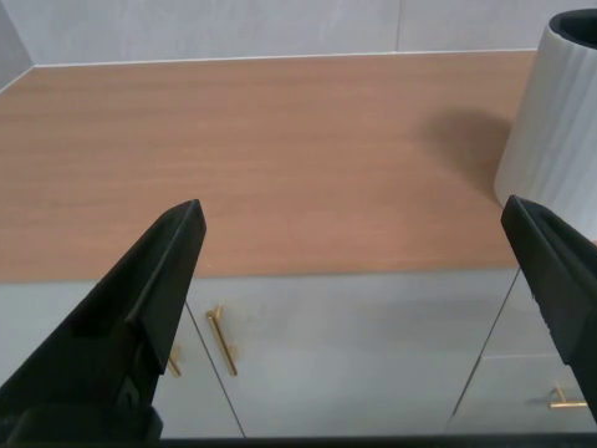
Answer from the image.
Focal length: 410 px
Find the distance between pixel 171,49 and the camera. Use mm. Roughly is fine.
Roughly 891 millimetres.
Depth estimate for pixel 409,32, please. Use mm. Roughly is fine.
That's 860 millimetres.
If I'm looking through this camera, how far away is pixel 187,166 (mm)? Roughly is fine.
About 590 millimetres from the camera.
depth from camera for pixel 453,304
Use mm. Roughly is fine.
501 millimetres or so.
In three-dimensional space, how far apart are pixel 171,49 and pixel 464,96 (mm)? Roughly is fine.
approx 615 millimetres
